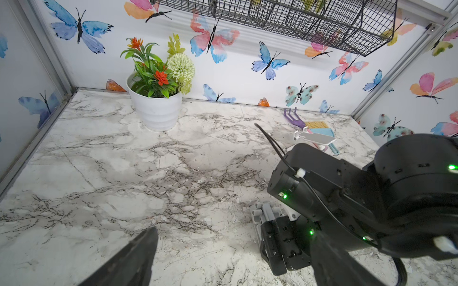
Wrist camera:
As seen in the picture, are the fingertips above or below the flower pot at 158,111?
Below.
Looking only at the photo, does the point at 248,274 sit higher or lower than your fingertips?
Lower.
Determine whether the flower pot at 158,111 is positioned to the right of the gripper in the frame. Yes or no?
no
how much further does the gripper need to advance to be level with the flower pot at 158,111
Roughly 322 mm.
